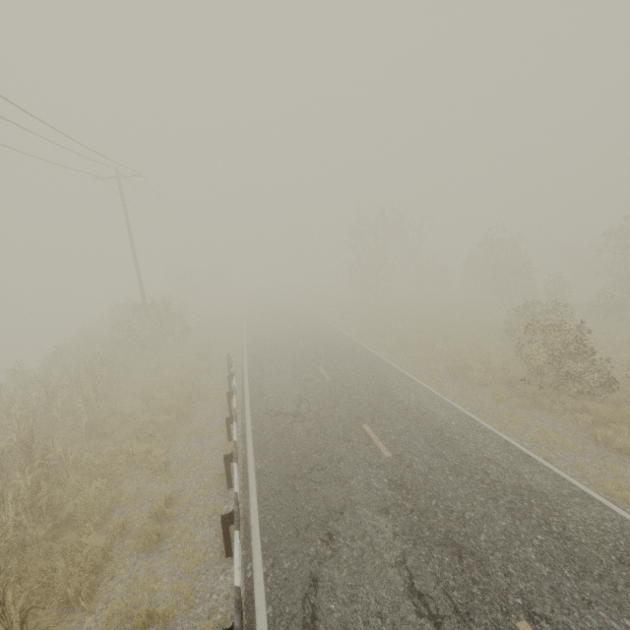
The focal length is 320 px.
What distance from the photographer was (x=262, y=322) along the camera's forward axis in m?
29.1

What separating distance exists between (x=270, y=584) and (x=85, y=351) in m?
17.5

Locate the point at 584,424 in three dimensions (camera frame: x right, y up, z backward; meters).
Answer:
(8.07, -3.29, -9.44)

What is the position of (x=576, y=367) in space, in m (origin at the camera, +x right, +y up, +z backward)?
(9.24, -1.86, -11.14)

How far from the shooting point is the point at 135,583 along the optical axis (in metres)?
5.83

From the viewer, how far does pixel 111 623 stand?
511 cm

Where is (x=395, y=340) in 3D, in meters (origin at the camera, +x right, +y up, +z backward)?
(4.90, -1.53, -19.23)

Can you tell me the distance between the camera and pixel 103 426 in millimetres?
11633

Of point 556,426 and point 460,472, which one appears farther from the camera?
point 556,426

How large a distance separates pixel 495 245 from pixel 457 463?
31.8 m

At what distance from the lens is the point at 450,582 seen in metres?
5.17

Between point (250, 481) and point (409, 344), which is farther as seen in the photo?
point (409, 344)

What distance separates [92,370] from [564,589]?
17629 mm

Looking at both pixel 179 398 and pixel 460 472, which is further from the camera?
pixel 179 398

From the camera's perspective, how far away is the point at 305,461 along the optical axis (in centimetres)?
862

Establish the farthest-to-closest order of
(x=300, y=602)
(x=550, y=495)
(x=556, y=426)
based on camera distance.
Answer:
(x=556, y=426)
(x=550, y=495)
(x=300, y=602)

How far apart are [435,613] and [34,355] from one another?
3167 centimetres

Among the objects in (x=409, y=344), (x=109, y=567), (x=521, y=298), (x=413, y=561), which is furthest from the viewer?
(x=521, y=298)

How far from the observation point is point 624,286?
23.9 meters

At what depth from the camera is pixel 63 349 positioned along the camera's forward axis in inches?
747

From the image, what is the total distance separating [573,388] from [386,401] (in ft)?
22.5

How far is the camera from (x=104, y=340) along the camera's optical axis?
21.1 metres
